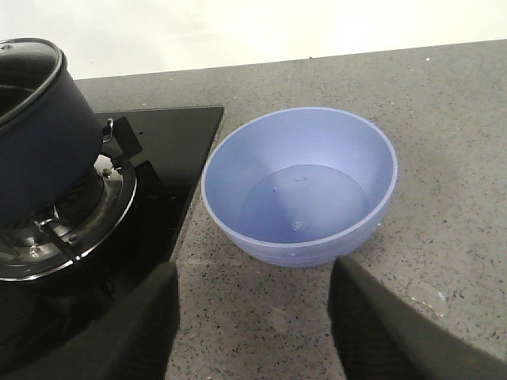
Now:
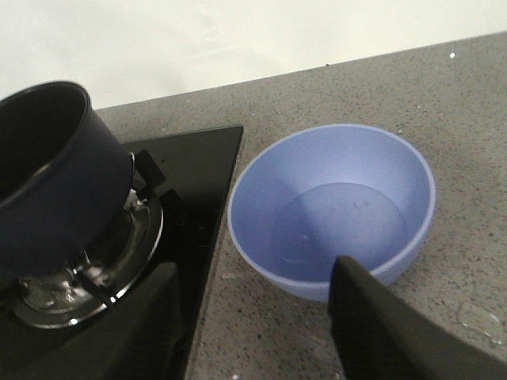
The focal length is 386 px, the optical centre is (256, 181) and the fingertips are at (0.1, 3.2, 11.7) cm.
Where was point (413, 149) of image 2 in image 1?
[383, 135]
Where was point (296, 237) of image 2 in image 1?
[265, 210]
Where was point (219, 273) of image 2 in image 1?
[187, 241]
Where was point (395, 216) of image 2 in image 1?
[359, 197]
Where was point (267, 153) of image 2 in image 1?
[245, 128]
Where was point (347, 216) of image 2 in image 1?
[315, 195]
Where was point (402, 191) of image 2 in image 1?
[367, 174]
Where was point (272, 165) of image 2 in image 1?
[248, 141]
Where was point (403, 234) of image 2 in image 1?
[363, 212]
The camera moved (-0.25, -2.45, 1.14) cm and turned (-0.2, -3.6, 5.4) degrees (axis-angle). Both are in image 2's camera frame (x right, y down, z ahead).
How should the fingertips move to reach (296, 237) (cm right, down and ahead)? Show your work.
Match in image 1: (265, 210)
Lens distortion: small
Corrected for the turn = (265, 210) rotated by (0.2, 3.6, -5.4) degrees = (292, 207)
Disparity in y = 207 − 237 = -30 px
Pixels from centre = 207 − 181 = 26 px
Depth = (focal length × move down − pixels from centre × move ahead) / disparity = (386 × (-2.45) − 26 × 1.14) / (-30) = (-945.7 − 29.64) / (-30) = -975.34 / (-30) = 32.5 cm
Right of the camera = (x − centre x) × depth / focal length = (296 − 256) × 32.5 / 386 = 3.4 cm
Down from the camera = (y − centre y) × depth / focal length = (237 − 181) × 32.5 / 386 = 4.7 cm
From the fingertips = (right, down, depth) − fingertips = (3.4, 4.7, 32.5) − (0.1, 3.2, 11.7) = (3.3, 1.5, 20.8) cm
Between the fingers? no
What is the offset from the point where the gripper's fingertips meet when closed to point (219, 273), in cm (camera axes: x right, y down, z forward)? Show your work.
Match in image 1: (187, 241)
Lens distortion: small
Corrected for the turn = (187, 241) rotated by (0.2, 3.6, -5.4) degrees = (218, 244)
Disparity in y = 244 − 273 = -29 px
Pixels from centre = 244 − 181 = 63 px
Depth = (focal length × move down − pixels from centre × move ahead) / disparity = (386 × (-2.45) − 63 × 1.14) / (-29) = (-945.7 − 71.82) / (-29) = -1017.52 / (-29) = 35.1 cm
Right of the camera = (x − centre x) × depth / focal length = (219 − 256) × 35.1 / 386 = -3.4 cm
Down from the camera = (y − centre y) × depth / focal length = (273 − 181) × 35.1 / 386 = 8.4 cm
From the fingertips = (right, down, depth) − fingertips = (-3.4, 8.4, 35.1) − (0.1, 3.2, 11.7) = (-3.5, 5.2, 23.4) cm
Between the fingers? no
